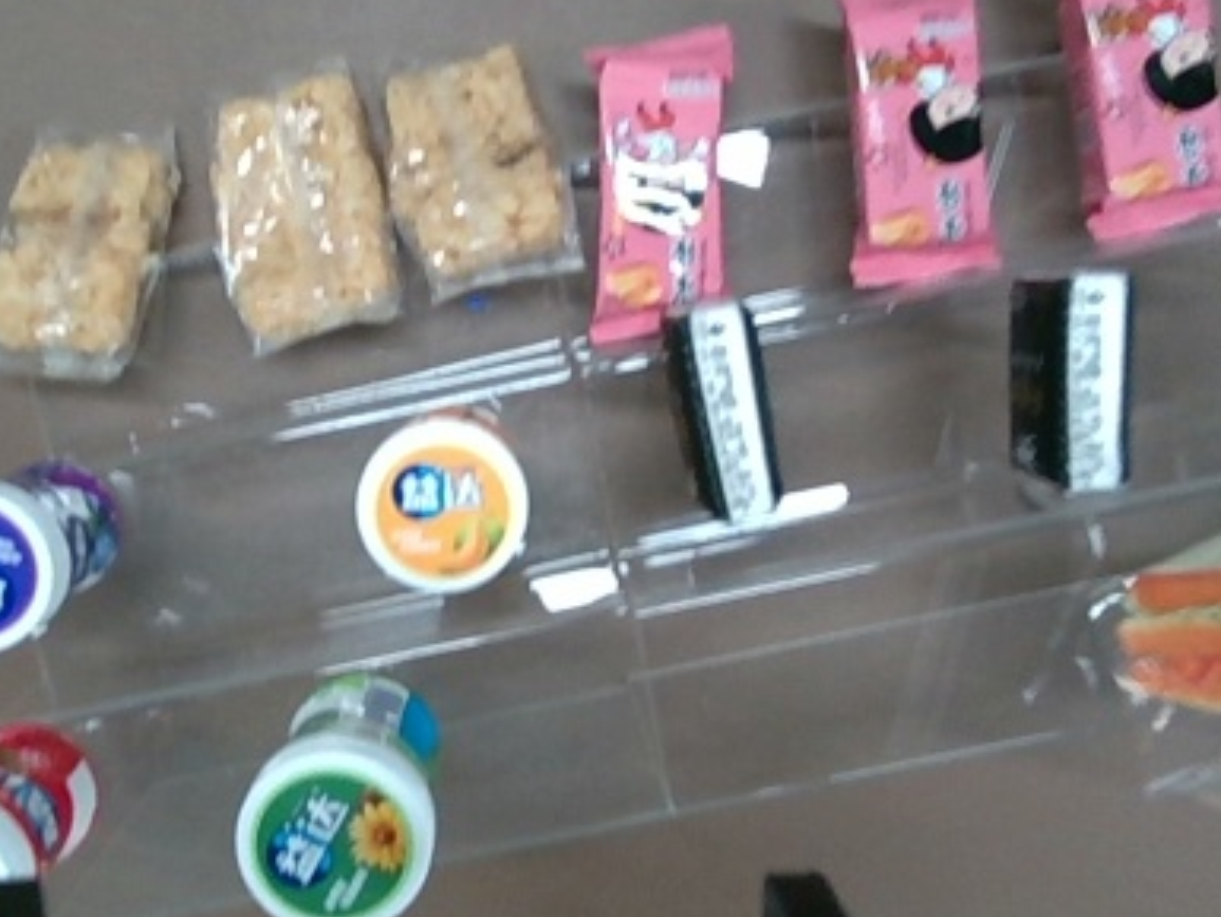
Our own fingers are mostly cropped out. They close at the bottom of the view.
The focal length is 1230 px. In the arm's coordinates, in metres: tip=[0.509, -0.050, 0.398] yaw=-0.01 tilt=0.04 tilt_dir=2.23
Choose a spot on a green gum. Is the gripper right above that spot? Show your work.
Green gum: pixel (331, 845)
Spot straight below the gripper: (486, 565)
Error right in the picture ≈ -0.041 m
Error up in the picture ≈ -0.066 m
Picture right, in the arm's axes = (cos(yaw), sin(yaw)) = (cos(-0.01), sin(-0.01)) = (1.000, -0.010)
Picture up, in the arm's axes = (-sin(yaw), cos(yaw)) = (0.010, 1.000)
Move = error right × picture right + error up × picture up = -0.041 × (1.000, -0.010) + (-0.066) × (0.010, 1.000) = (-0.042, -0.066) m
New position = tip + move = (0.509, -0.050) + (-0.042, -0.066) = (0.467, -0.116) m
Length of the move = √((-0.042)² + (-0.066)²) = 0.078 m
Lined up (within 0.02 m)? 0.078 ≥ 0.02, so no
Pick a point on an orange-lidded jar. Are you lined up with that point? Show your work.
Orange-lidded jar: pixel (445, 499)
Spot straight below the gripper: (486, 565)
Error right in the picture ≈ -0.012 m
Error up in the picture ≈ 0.022 m
Picture right, in the arm's axes = (cos(yaw), sin(yaw)) = (cos(-0.01), sin(-0.01)) = (1.000, -0.010)
Picture up, in the arm's axes = (-sin(yaw), cos(yaw)) = (0.010, 1.000)
Move = error right × picture right + error up × picture up = -0.012 × (1.000, -0.010) + 0.022 × (0.010, 1.000) = (-0.012, 0.022) m
New position = tip + move = (0.509, -0.050) + (-0.012, 0.022) = (0.497, -0.028) m
Length of the move = √((-0.012)² + 0.022²) = 0.025 m
Lined up (within 0.02 m)? 0.025 ≥ 0.02, so no
